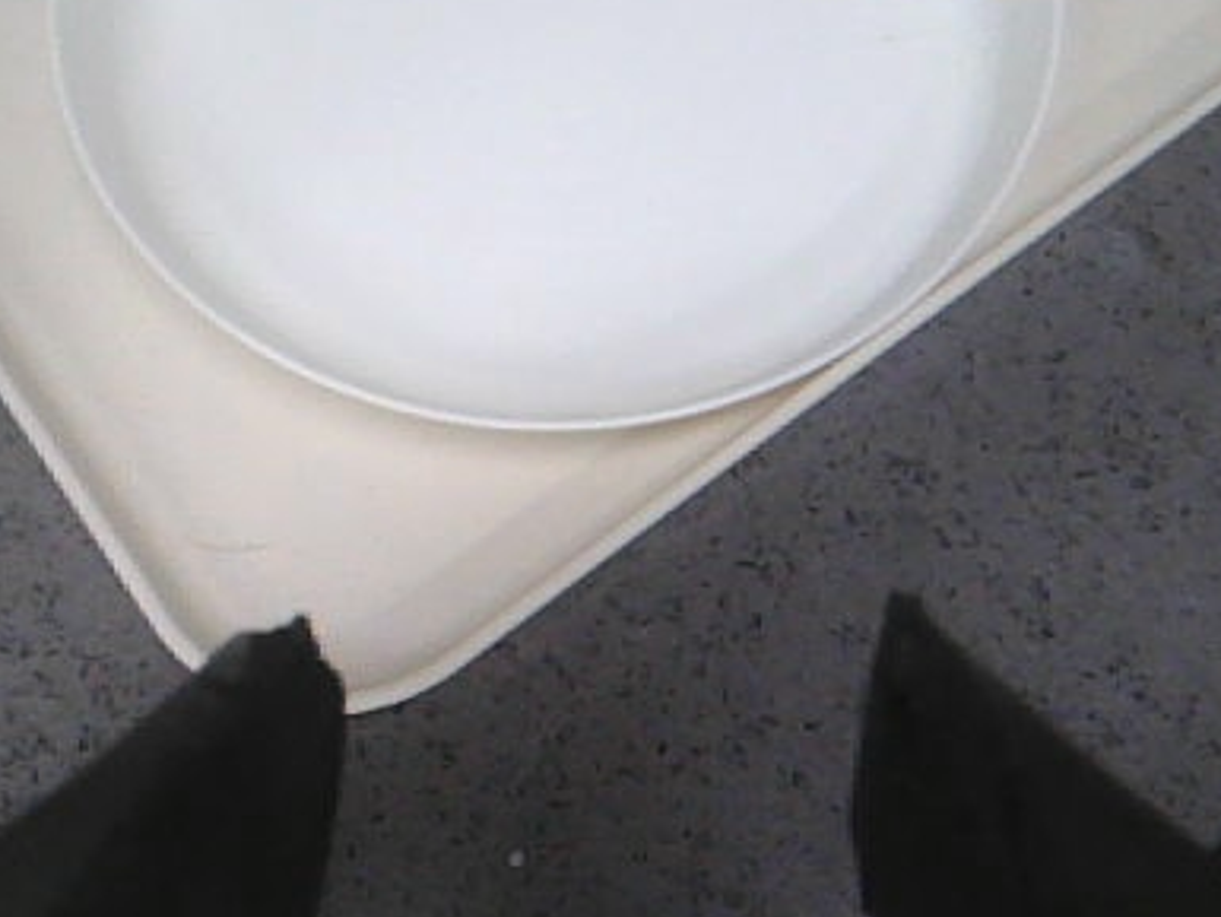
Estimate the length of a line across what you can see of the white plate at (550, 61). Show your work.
Physical size: about 18.3 cm
Opposite edges: (58, 63), (1051, 63)
Size in pixels = 1051 - 58 = 993 px
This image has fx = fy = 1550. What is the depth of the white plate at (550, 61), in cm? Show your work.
Distance from the camera = focal length * physical size / size in pixels = 1550 * 18.3 / 993 = 28.6 cm
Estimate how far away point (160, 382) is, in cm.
28.1
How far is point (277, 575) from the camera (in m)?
0.27
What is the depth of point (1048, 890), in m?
0.09
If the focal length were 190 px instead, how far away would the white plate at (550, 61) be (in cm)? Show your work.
Distance from the camera = focal length * physical size / size in pixels = 190 * 18.3 / 993 = 3.5 cm
